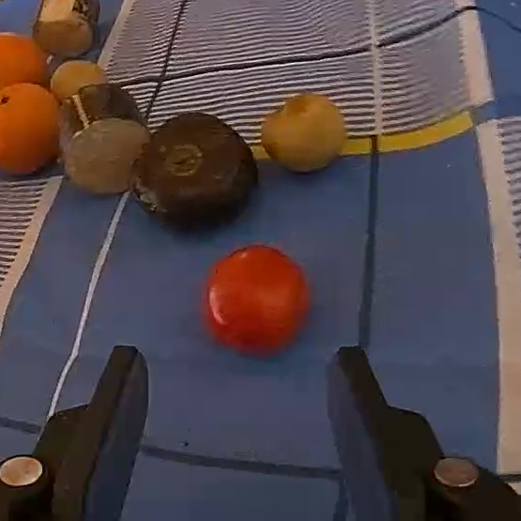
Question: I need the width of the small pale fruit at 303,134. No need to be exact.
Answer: Roughly 3 cm.

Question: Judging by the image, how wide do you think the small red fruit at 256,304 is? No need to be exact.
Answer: Roughly 3 cm.

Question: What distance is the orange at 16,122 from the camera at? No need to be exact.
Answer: Roughly 22 cm.

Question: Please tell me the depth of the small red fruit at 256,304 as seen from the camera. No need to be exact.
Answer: Roughly 15 cm.

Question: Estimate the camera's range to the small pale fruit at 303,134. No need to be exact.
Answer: Roughly 18 cm.

